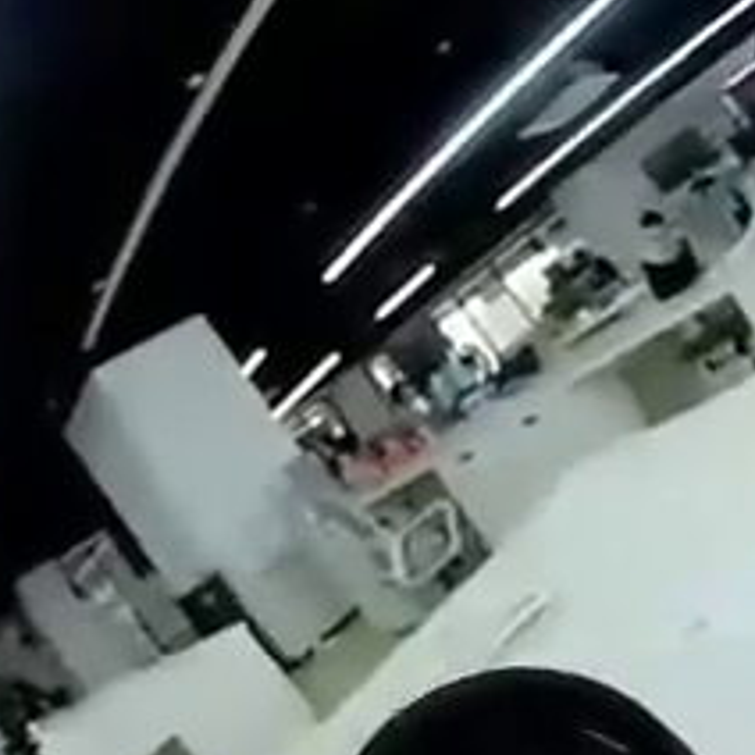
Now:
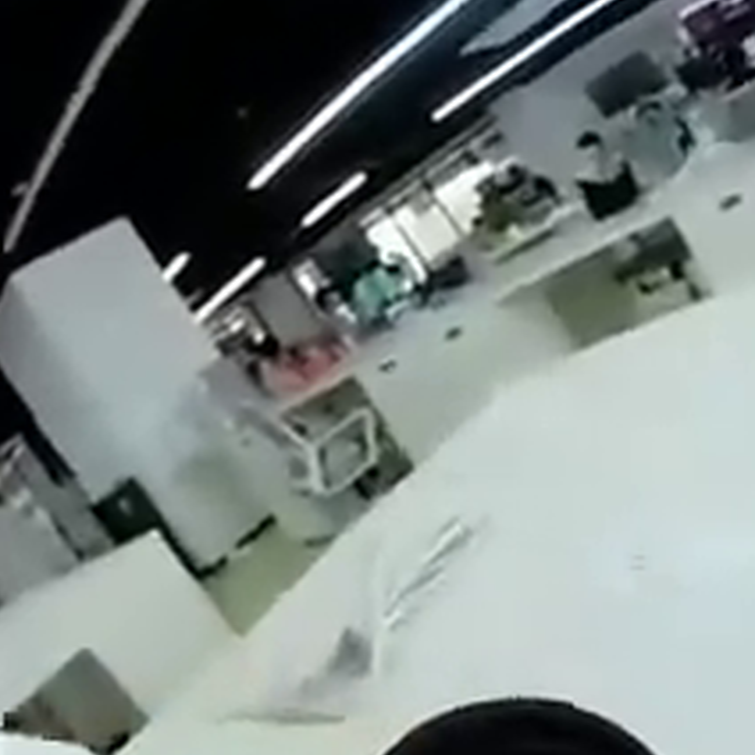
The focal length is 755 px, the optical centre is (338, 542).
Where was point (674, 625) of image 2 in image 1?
[732, 673]
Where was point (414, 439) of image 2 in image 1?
[494, 526]
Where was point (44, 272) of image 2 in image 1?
[125, 368]
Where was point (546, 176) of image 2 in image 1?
[610, 258]
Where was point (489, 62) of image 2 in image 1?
[548, 145]
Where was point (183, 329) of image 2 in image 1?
[263, 425]
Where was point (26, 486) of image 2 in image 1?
[110, 580]
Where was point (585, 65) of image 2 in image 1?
[641, 143]
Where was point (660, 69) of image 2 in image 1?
[712, 142]
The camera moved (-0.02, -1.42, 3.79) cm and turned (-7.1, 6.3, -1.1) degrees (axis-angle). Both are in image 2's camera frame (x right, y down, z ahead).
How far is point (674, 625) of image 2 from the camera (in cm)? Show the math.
Match in image 1: (732, 673)
Lens distortion: too large to triangulate
Estimated depth: about 36.2 cm
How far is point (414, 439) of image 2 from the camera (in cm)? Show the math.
Match in image 1: (494, 526)
Lens distortion: small
With the camera's turn undone = (494, 526) rotated by (7.1, -6.3, 1.1) degrees = (411, 435)
Parallax in y = 435 - 439 = -4 px, too small to triangulate
Estimated depth: about 312.4 cm
